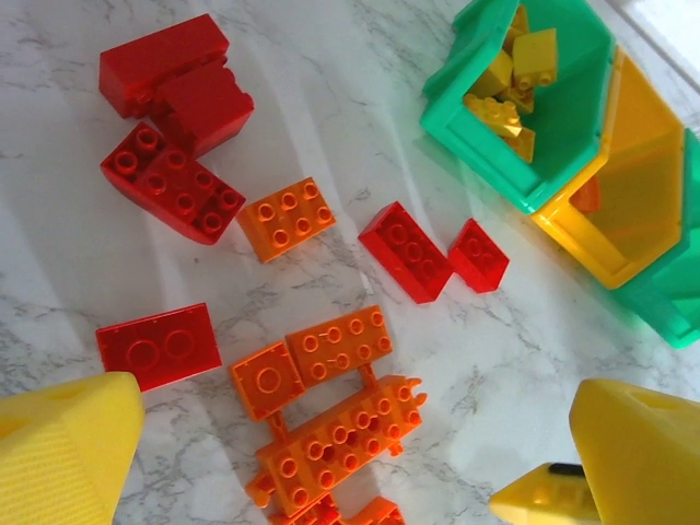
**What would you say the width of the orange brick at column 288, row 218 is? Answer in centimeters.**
The orange brick at column 288, row 218: about 3.1 centimeters.

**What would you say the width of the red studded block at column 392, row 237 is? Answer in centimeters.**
The red studded block at column 392, row 237: about 3.5 centimeters.

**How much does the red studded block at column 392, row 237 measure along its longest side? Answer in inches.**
I'd put the red studded block at column 392, row 237 at 2.6 inches.

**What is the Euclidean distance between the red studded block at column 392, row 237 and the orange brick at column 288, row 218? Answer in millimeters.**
The distance is about 71 millimeters.

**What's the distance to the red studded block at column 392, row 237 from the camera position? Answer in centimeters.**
I'd say 27.4 centimeters.

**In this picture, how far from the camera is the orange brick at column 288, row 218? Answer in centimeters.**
The depth is 24.1 centimeters.

